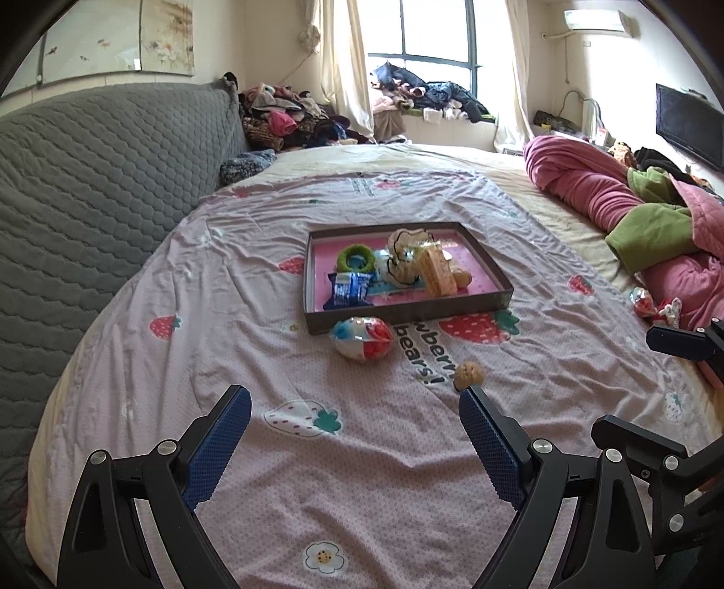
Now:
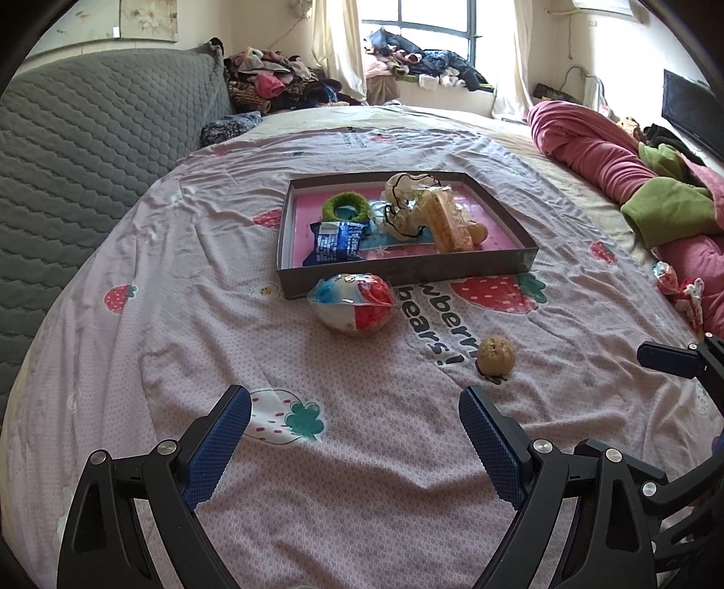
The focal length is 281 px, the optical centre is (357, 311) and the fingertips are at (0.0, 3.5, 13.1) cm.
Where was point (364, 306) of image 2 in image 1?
[370, 341]
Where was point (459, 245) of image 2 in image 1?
[445, 291]
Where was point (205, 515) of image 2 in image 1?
[251, 490]
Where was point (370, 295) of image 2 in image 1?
[375, 333]
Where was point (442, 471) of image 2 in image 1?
[424, 457]
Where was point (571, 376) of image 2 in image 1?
[531, 391]
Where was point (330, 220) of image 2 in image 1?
[344, 271]
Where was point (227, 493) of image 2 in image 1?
[270, 473]
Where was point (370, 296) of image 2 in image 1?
[374, 334]
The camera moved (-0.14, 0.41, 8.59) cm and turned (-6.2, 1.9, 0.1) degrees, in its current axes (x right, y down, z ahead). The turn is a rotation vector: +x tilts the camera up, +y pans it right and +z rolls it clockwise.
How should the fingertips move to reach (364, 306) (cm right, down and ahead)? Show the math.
Same point in image 1: (370, 341)
Lens distortion: small
Without the rotation = (370, 341) rotated by (6.2, -1.9, -0.1) degrees = (361, 310)
Shift in y = 310 − 306 = 4 px, too small to triangulate
Depth by eye ≈ 21.6 cm
Right of the camera = (x − centre x) × depth ÷ focal length = (364 − 357) × 21.6 ÷ 281 = 0.5 cm
Down from the camera = (y − centre y) × depth ÷ focal length = (306 − 311) × 21.6 ÷ 281 = -0.4 cm
From the fingertips = (right, down, depth) − fingertips = (0.5, -0.4, 21.6) − (0.0, 3.5, 13.1) = (0.5, -3.9, 8.5) cm
Between the fingers? no
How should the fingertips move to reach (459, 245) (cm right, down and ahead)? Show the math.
Same point in image 1: (445, 291)
Lens distortion: too large to triangulate
Depth by eye ≈ 27.5 cm
Right of the camera ≈ 10.7 cm
Down from the camera ≈ -6.9 cm
From the fingertips = (right, down, depth) − fingertips = (10.7, -6.9, 27.5) − (0.0, 3.5, 13.1) = (10.7, -10.4, 14.4) cm
Between the fingers? no
